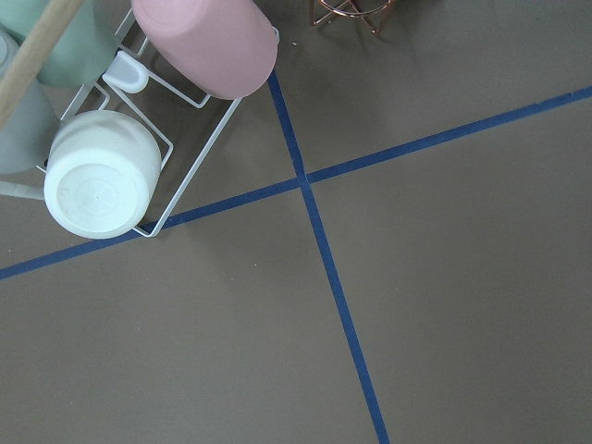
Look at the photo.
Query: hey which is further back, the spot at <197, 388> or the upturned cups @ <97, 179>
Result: spot at <197, 388>
